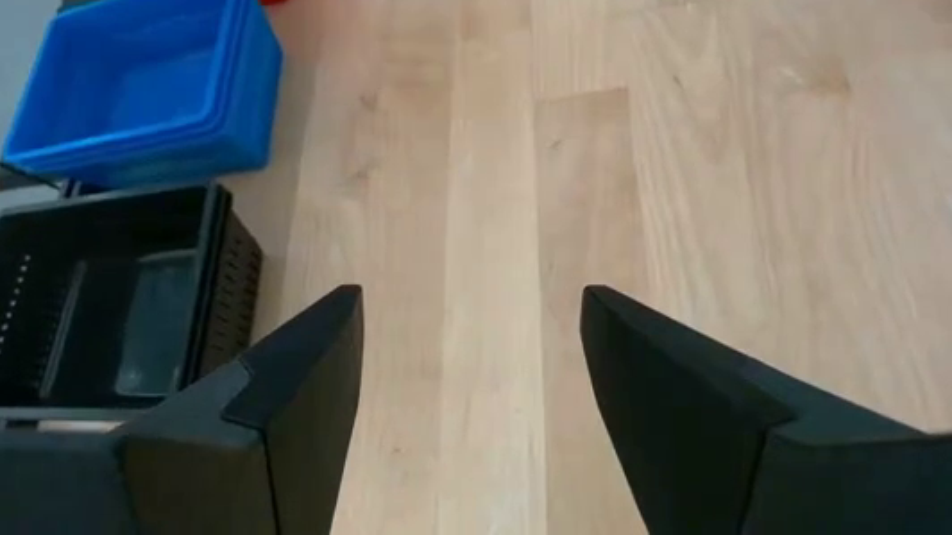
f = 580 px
* **the black baskets at pixel (93, 312) offset left or right of the jaws (millimetres; use signs: + is right):** -209
* **the black baskets at pixel (93, 312) ahead of fingertips along the gripper's pointing direction (millimetres):** 212
